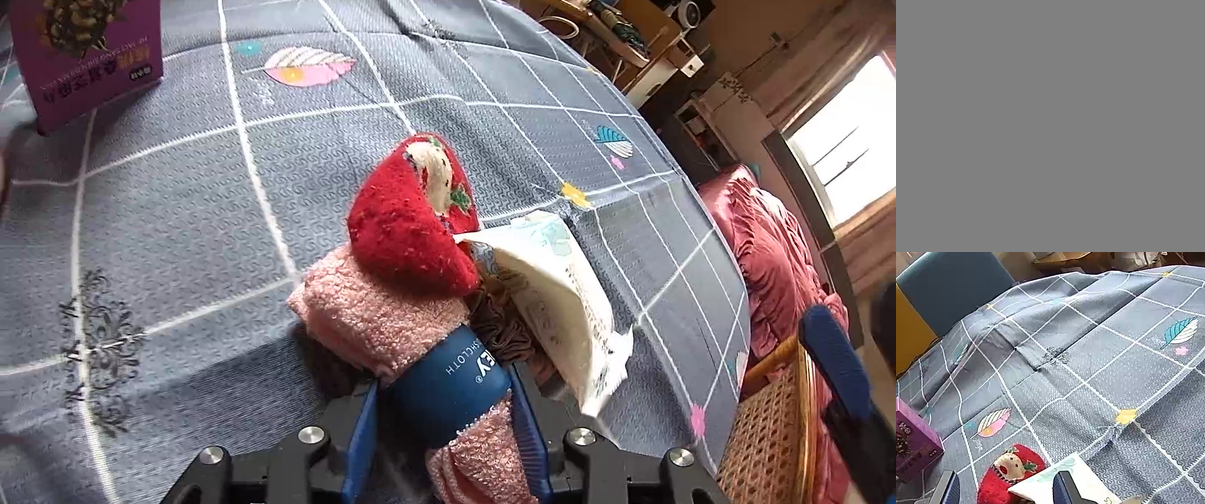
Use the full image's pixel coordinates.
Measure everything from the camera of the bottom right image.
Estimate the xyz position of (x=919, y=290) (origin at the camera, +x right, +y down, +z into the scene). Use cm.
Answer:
(-49.3, -35.4, 89.1)

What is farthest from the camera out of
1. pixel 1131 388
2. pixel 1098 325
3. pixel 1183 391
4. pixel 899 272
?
pixel 899 272

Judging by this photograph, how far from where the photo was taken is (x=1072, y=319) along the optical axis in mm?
519

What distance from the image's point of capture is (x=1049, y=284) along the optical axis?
2.365 ft

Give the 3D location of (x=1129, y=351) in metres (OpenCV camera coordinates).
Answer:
(0.119, -0.041, 0.384)

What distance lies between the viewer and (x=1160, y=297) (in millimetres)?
444

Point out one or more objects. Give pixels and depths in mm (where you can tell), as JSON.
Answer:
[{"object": "red sock", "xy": [1007, 480]}, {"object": "packet", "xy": [1092, 486], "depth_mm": 223}]

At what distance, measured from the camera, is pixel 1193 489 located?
0.19 meters

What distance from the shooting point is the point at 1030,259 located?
4.146 feet

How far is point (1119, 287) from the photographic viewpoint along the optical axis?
1.748 ft

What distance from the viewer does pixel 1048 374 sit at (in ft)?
1.44

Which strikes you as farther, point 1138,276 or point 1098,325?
point 1138,276

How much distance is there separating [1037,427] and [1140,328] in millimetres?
230

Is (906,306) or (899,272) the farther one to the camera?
(899,272)

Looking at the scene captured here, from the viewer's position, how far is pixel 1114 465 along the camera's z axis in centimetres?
25.2

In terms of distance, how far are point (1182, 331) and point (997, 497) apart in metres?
0.33

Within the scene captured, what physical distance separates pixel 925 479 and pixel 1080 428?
28.0 cm

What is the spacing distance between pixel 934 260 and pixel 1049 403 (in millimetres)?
839
